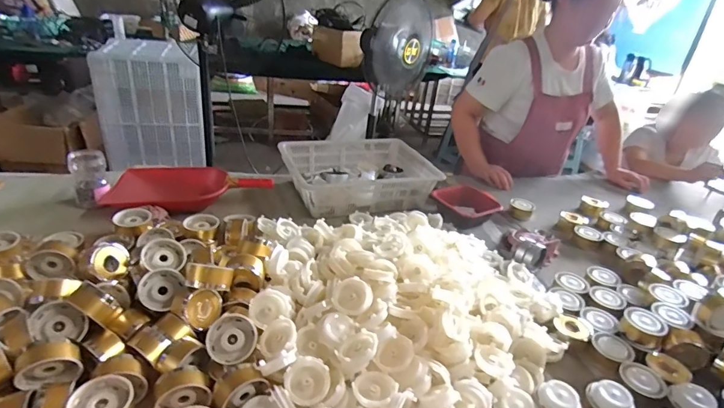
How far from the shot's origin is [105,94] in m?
2.272

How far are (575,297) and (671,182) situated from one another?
2.781 feet

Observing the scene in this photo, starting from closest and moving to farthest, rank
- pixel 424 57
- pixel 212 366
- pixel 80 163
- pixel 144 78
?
1. pixel 212 366
2. pixel 80 163
3. pixel 424 57
4. pixel 144 78

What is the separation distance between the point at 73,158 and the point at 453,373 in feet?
3.049

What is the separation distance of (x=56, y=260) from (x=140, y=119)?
1.889 metres

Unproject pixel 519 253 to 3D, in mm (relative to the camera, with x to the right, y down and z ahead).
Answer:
(343, 109, 925)

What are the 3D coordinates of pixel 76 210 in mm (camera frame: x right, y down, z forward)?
(-629, 15, 946)

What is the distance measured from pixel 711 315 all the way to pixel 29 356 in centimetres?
100.1

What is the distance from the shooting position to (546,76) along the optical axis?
1278mm

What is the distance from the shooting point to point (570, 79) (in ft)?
4.237

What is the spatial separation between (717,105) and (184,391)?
180.5 centimetres

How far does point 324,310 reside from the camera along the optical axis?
63.0 centimetres

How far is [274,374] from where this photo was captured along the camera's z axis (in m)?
0.556

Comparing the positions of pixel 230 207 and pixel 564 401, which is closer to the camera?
pixel 564 401

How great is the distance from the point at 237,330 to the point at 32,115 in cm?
245.4

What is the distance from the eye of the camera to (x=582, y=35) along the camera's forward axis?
125.4 cm

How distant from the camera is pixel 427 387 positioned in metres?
0.569

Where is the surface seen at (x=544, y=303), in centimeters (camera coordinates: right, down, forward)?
(33.1, 18.1, 76.9)

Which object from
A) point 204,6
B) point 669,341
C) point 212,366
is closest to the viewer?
point 212,366

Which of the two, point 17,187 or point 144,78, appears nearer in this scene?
point 17,187

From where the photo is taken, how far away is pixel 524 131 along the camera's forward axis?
4.304 feet

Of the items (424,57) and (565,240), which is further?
(424,57)

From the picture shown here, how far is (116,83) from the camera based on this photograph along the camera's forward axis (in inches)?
88.54
